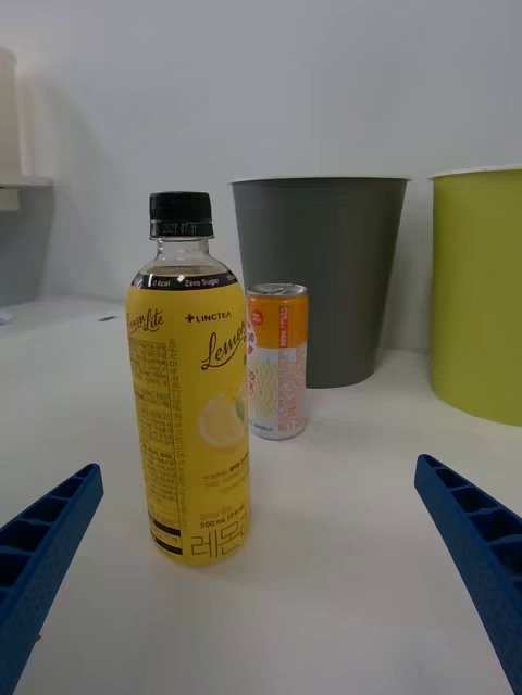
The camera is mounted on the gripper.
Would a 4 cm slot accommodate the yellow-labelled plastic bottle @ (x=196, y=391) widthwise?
No
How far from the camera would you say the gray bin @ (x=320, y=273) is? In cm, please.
Around 44.3 cm
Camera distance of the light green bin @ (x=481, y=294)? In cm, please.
Around 38.9 cm
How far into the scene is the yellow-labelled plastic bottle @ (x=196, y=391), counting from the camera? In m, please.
Around 0.212 m
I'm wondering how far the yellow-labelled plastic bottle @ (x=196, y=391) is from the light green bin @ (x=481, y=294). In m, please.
Around 0.302 m
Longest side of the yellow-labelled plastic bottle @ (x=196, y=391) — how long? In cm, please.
Around 20.6 cm
